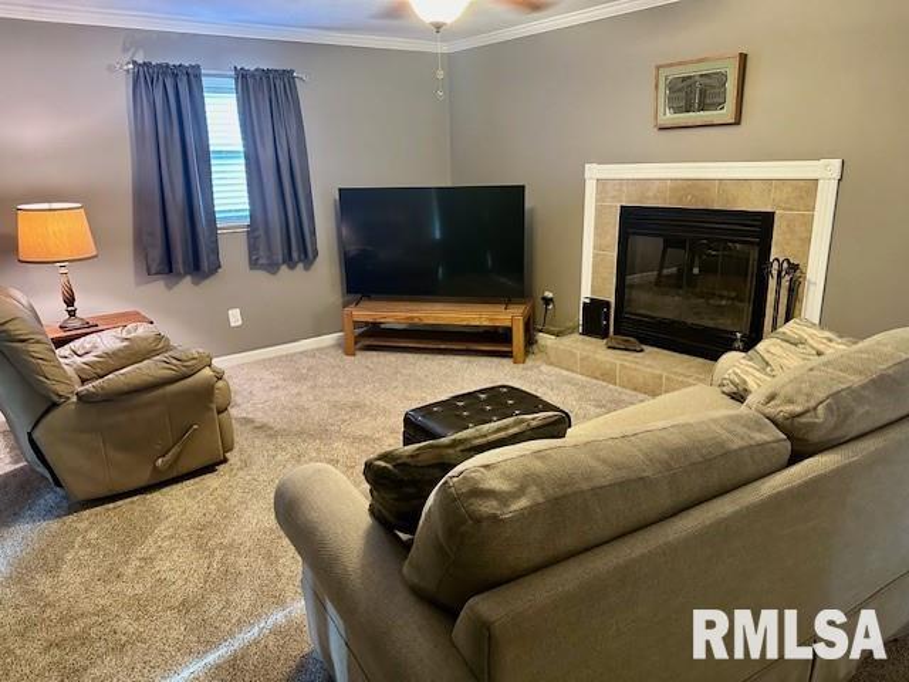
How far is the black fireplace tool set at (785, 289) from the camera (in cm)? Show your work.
Opposite edges: (776, 257), (776, 329)
Real size ≈ 39.9 cm
Size in pixels = 329 - 257 = 72 px
Focal length ≈ 620 px
Distance = focal length · real size / size in pixels = 620 · 39.9 / 72 = 343.6 cm
